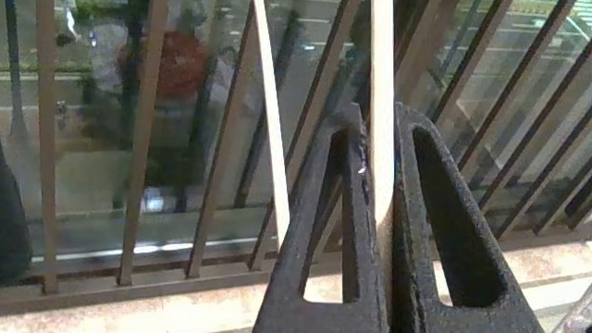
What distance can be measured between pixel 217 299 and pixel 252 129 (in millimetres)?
434

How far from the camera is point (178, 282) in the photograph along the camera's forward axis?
48.19 inches

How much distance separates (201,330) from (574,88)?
36.83 inches

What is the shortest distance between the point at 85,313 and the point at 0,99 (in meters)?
0.507

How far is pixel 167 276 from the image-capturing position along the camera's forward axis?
1.224 metres

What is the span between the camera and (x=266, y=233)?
124.7 centimetres

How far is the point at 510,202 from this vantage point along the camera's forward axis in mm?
1501

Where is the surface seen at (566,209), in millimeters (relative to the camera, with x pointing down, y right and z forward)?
(115, 728, 1596)

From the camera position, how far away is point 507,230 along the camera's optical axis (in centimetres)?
153.7

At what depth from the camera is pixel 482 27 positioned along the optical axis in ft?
3.383

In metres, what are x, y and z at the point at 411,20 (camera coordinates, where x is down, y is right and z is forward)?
(-0.237, 0.186, 0.965)

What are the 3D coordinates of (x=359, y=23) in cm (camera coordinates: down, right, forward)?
(-23.1, 10.2, 96.4)

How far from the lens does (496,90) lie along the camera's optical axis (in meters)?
1.185

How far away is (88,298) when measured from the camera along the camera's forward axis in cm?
116.8

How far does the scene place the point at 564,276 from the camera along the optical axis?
154.2 cm
